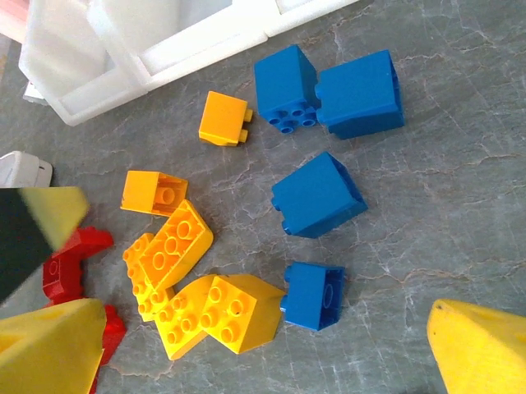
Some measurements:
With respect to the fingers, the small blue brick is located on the right.
